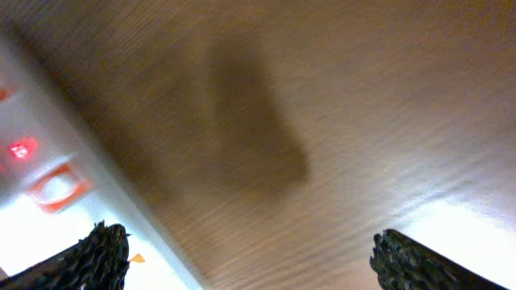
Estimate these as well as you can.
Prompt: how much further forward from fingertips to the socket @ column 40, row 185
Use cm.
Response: 2.9 centimetres

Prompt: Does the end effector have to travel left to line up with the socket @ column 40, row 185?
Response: Yes

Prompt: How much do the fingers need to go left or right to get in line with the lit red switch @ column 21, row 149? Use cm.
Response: Left by 10.8 centimetres

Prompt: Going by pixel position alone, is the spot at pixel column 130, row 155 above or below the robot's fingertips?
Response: Above

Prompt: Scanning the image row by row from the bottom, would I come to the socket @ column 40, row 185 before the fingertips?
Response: No

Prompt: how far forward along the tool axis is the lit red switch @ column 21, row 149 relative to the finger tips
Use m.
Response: 0.035 metres

